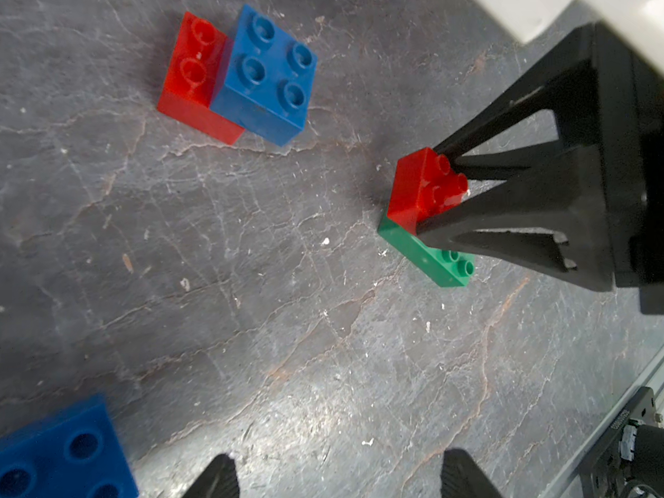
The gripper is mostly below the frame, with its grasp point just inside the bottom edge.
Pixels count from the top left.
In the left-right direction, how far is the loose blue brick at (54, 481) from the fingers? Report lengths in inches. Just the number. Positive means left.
+3.1
